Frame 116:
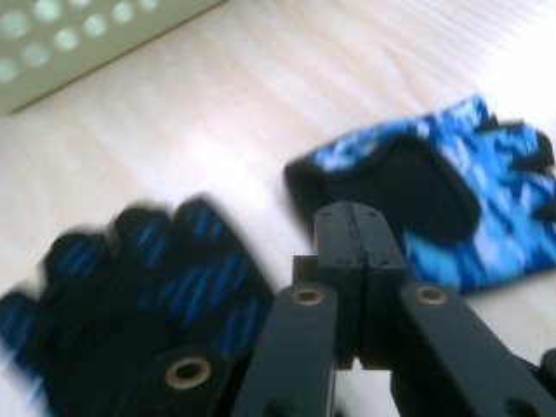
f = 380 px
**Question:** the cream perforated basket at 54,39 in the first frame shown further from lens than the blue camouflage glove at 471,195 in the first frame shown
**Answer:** Yes.

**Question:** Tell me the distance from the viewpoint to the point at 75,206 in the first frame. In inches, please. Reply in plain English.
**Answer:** Along the camera's viewing axis, the point at 75,206 in the first frame is 6.8 inches out.

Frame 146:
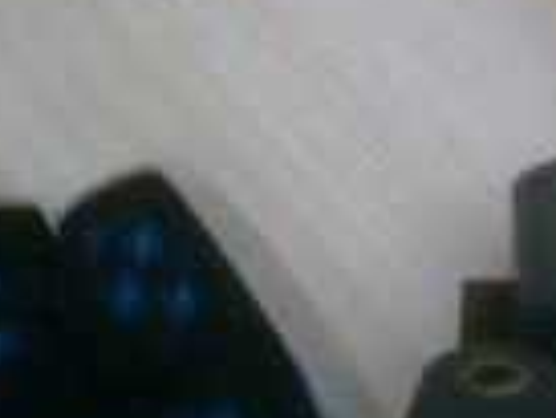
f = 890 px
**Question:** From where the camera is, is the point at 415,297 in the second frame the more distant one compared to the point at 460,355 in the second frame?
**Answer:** Yes.

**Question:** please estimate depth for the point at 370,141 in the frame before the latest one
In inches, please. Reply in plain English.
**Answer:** The picture puts the point at 370,141 in the frame before the latest one at a depth of 6.8 inches.

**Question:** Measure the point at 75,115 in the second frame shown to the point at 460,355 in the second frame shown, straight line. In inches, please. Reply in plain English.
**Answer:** The Euclidean distance from the point at 75,115 in the second frame shown to the point at 460,355 in the second frame shown measures 3.1 inches.

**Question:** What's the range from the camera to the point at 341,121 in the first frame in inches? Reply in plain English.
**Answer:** The point at 341,121 in the first frame sits 7.5 inches from the camera.

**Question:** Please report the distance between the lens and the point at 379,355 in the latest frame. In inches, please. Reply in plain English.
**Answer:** The camera sees the point at 379,355 in the latest frame at a depth of 4.5 inches.

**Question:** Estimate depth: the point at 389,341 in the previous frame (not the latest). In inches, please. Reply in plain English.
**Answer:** In camera coordinates, the point at 389,341 in the previous frame (not the latest) has a depth of 2.9 inches.

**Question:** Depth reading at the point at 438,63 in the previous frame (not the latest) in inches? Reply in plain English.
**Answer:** From the look of it, the point at 438,63 in the previous frame (not the latest) is 8.1 inches from the camera.

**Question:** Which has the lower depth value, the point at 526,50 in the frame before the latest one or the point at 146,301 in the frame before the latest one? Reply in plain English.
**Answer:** Checking the point at 526,50 in the frame before the latest one against the point at 146,301 in the frame before the latest one, the one with less depth is the point at 146,301 in the frame before the latest one.

